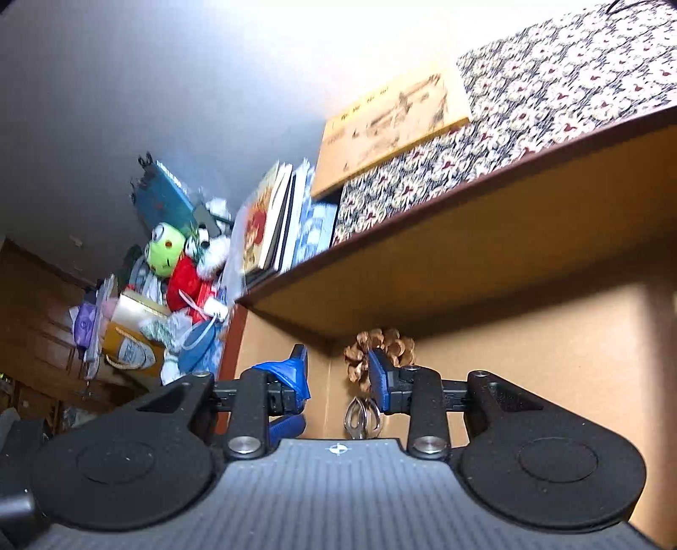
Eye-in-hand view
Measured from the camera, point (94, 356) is 762 millimeters away.
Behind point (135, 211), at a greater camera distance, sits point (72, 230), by 209 millimeters.
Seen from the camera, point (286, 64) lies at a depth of 410 millimeters.
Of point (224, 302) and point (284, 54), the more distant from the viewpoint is point (224, 302).
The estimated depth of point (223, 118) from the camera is 515 millimeters.
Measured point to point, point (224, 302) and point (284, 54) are 434 millimeters apart.
